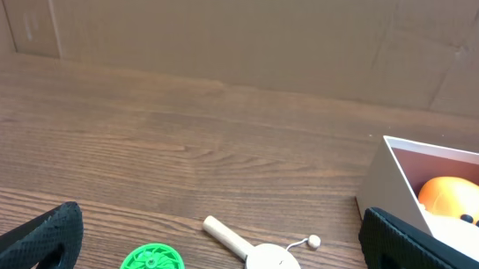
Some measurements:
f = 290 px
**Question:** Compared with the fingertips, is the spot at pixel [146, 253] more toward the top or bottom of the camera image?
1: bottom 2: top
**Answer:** 1

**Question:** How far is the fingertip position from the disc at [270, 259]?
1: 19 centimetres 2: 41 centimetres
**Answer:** 1

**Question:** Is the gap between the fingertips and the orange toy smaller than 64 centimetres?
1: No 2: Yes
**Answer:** 2

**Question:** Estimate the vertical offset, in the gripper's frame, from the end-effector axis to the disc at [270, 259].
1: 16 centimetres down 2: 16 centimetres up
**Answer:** 1

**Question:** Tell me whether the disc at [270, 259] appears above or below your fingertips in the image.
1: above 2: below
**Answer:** 2

